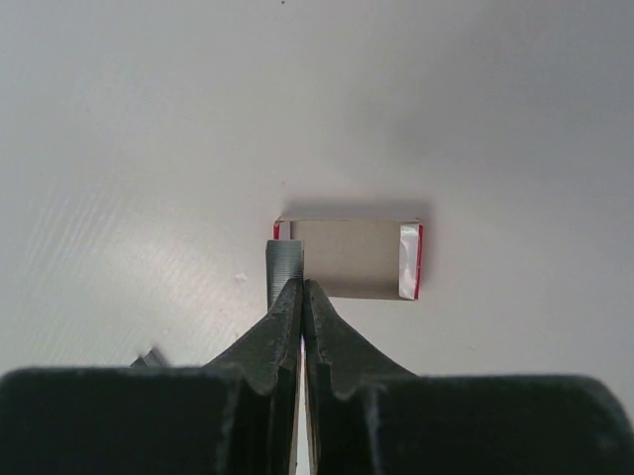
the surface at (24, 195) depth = 23.3 centimeters
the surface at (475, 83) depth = 17.8 centimeters
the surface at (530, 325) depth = 20.3 centimeters
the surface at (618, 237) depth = 18.5 centimeters
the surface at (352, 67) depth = 18.5 centimeters
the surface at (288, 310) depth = 10.8 centimeters
